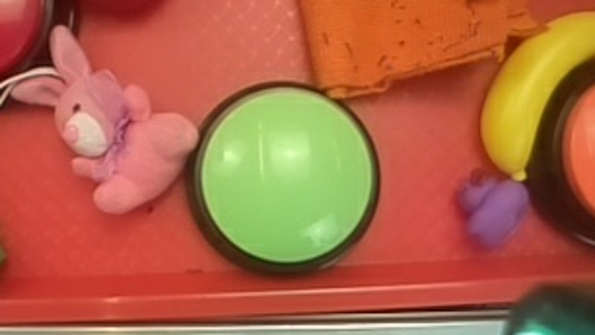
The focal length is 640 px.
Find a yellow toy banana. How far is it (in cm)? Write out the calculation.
Pixel: (545, 86)
Endpoints: (488, 156), (592, 13)
Apparent span = sqrt((592 - 488)**2 + (156 - 13)**2) = 177 px
True span ~ 8.0 cm
Distance from the camera = focal length * true span / apparent span = 640 * 8.0 / 177 = 28.9 cm
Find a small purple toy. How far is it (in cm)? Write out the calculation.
Pixel: (490, 205)
Endpoints: (486, 174), (505, 241)
Apparent span = sqrt((505 - 486)**2 + (241 - 174)**2) = 70 px
True span ~ 3.1 cm
Distance from the camera = focal length * true span / apparent span = 640 * 3.1 / 70 = 28.3 cm
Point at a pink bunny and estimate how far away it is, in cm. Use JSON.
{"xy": [117, 135], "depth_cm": 28.4}
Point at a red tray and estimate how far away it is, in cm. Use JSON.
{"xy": [315, 291], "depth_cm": 29.0}
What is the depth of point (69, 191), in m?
0.30
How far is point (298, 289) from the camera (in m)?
0.29
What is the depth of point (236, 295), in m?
0.29
